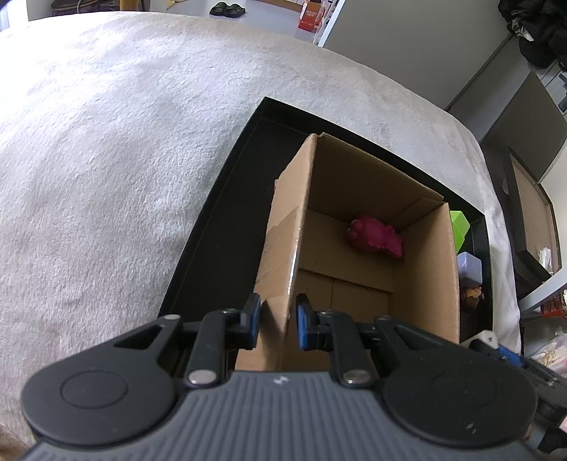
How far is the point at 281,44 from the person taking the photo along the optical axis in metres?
0.466

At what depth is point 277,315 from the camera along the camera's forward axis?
0.126 metres

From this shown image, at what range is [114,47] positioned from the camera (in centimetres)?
33.6

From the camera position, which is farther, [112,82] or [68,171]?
[112,82]

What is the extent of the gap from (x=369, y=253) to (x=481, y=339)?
0.150m

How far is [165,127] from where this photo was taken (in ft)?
0.898

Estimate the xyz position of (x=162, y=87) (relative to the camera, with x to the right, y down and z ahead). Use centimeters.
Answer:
(-17.0, -21.5, 30.9)

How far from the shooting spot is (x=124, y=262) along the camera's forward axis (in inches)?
7.88

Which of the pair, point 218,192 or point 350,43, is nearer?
point 218,192

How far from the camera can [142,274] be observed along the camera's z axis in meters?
0.201

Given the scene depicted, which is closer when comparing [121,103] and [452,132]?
[121,103]

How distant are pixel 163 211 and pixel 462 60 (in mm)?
1708

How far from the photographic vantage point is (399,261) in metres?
0.248

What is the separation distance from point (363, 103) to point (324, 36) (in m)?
1.180

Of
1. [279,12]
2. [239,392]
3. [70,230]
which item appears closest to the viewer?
[239,392]

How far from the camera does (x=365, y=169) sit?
194 mm

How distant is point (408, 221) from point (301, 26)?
2031 mm

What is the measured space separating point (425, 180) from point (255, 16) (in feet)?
6.575

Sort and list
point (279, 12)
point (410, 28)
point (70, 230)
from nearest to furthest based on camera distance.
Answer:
point (70, 230) → point (410, 28) → point (279, 12)

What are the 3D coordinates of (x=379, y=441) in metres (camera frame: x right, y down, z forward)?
(0.020, 0.041, 0.038)

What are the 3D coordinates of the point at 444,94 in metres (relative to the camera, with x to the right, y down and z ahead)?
(1.026, -0.887, 1.235)

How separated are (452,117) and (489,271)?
470 millimetres

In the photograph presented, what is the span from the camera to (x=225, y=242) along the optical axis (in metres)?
0.233
